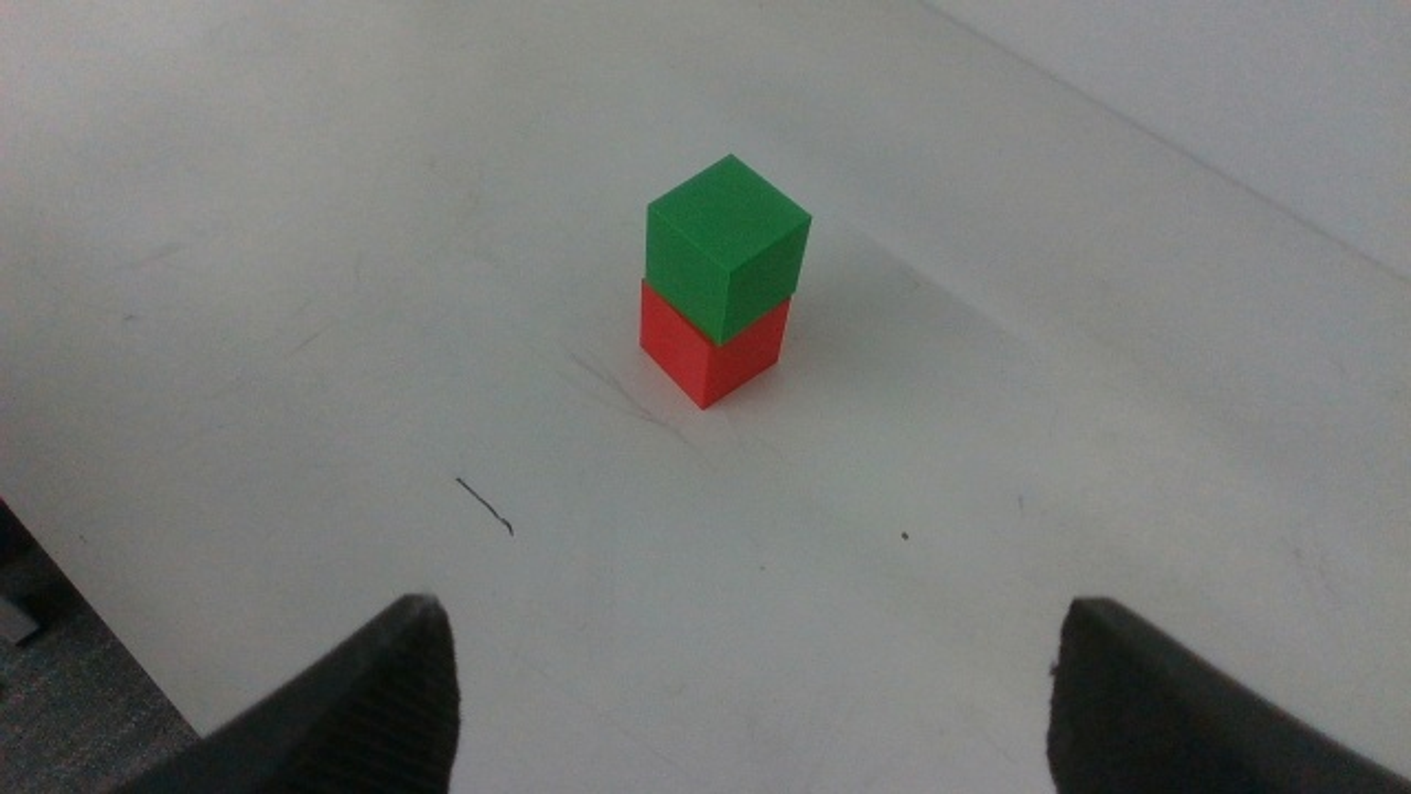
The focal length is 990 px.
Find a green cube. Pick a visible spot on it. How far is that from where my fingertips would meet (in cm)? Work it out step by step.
Where the fingertips would meet: pixel (752, 671), depth ≈ 11.9 cm
Green cube: pixel (728, 228), depth ≈ 40.9 cm
Forward = object depth − fingertip depth = 40.9 − 11.9 = 29.0 cm
Right of the fingertips ≈ 0.8 cm
Down from the fingertips ≈ -10.3 cm
Distance = √(forward² + right² + down²) = √(29.0² + 0.8² + (-10.3)²) = 30.8 cm
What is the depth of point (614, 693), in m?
0.400
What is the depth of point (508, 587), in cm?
42.2
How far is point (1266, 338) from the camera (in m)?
0.543
